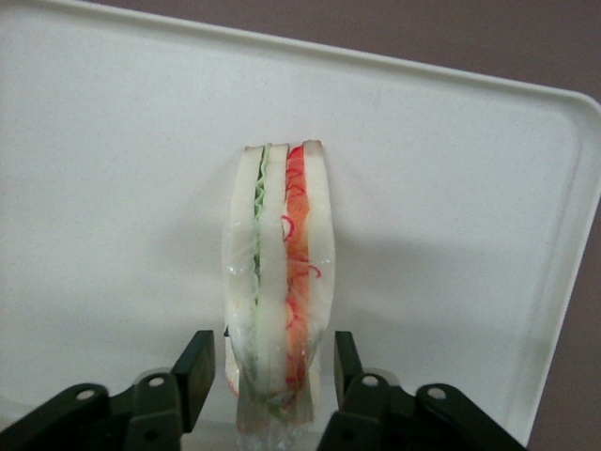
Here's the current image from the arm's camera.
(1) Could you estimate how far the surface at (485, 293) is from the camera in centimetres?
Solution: 24.1 centimeters
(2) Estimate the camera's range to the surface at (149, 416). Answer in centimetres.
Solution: 9.2 centimeters
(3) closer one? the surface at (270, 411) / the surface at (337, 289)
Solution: The surface at (270, 411)
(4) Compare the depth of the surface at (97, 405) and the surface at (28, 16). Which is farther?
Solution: The surface at (28, 16)
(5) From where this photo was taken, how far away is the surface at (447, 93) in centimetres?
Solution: 21.8 centimeters
